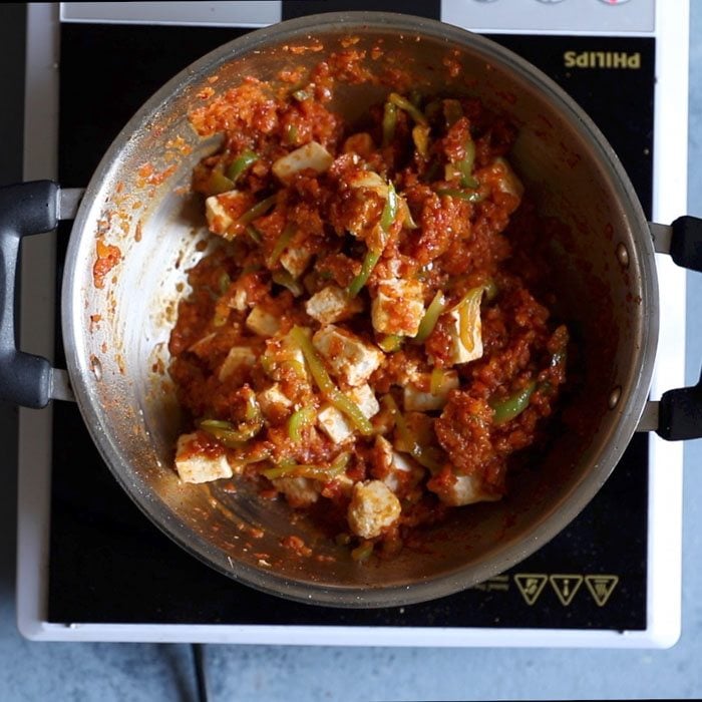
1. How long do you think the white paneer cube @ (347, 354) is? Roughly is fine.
29 millimetres
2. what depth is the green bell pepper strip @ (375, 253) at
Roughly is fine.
566 millimetres
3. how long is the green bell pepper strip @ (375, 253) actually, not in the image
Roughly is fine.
49 millimetres
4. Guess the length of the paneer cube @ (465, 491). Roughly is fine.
31 millimetres
